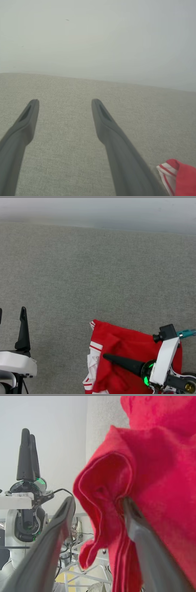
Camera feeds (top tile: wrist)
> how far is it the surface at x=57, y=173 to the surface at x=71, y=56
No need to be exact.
About 50 centimeters, straight-line.
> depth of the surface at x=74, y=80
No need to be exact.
I'd estimate 44 centimeters.
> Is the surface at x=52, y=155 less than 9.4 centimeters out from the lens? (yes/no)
No
